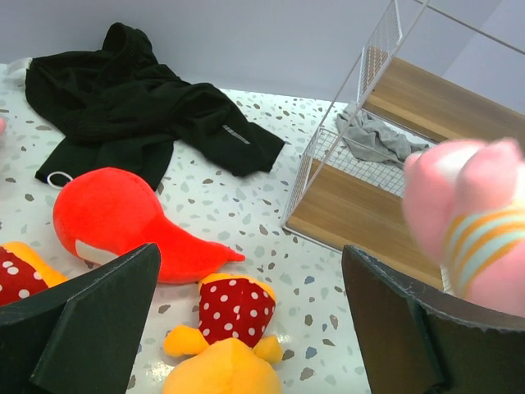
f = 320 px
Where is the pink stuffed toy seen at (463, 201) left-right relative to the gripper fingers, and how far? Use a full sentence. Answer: The off-center distance of the pink stuffed toy seen at (463, 201) from the gripper centerline is 131 millimeters to the right.
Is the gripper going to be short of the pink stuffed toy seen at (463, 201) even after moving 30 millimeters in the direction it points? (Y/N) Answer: Y.
